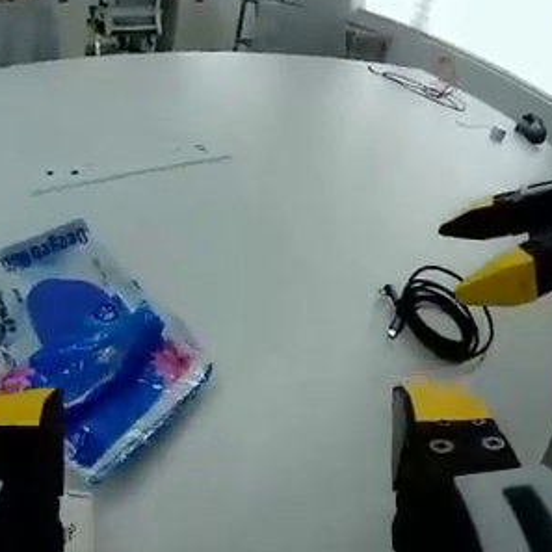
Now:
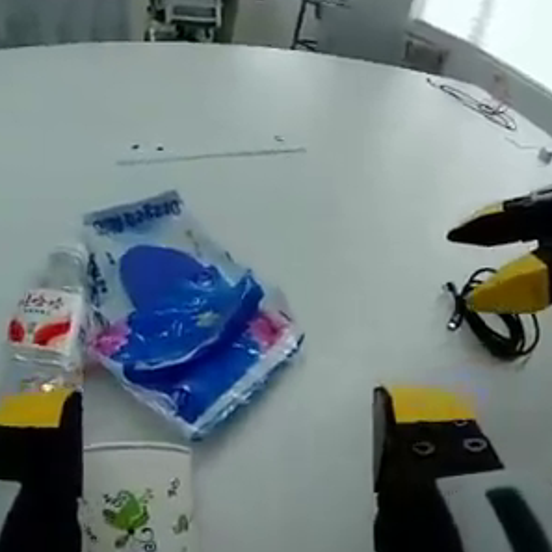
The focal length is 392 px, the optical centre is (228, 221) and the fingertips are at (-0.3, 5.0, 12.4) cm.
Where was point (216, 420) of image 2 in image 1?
[115, 462]
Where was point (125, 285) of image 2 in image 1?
[33, 322]
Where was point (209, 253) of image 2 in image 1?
[115, 283]
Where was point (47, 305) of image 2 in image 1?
out of view
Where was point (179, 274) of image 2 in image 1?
[84, 307]
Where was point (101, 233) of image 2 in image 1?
[9, 269]
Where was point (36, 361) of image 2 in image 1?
out of view
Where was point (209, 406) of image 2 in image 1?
[108, 447]
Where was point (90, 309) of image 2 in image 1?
out of view
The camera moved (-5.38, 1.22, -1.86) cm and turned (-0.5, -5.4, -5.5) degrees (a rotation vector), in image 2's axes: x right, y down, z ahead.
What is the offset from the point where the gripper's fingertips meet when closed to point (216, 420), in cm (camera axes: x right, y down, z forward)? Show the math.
Same point in image 1: (115, 462)
Lens distortion: too large to triangulate
Estimated depth ≈ 22.0 cm
Right of the camera ≈ -0.7 cm
Down from the camera ≈ 12.3 cm
From the fingertips = (right, down, depth) - fingertips = (-0.7, 12.3, 22.0) - (-0.3, 5.0, 12.4) = (-0.4, 7.3, 9.6) cm
Would the fingertips close on that exact spot? no
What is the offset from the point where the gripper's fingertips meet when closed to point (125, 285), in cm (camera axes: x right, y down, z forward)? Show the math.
Same point in image 1: (33, 322)
Lens distortion: too large to triangulate
Estimated depth ≈ 32.5 cm
Right of the camera ≈ -8.8 cm
Down from the camera ≈ 5.5 cm
From the fingertips = (right, down, depth) - fingertips = (-8.8, 5.5, 32.5) - (-0.3, 5.0, 12.4) = (-8.5, 0.5, 20.1) cm
Would the fingertips close on that exact spot? no
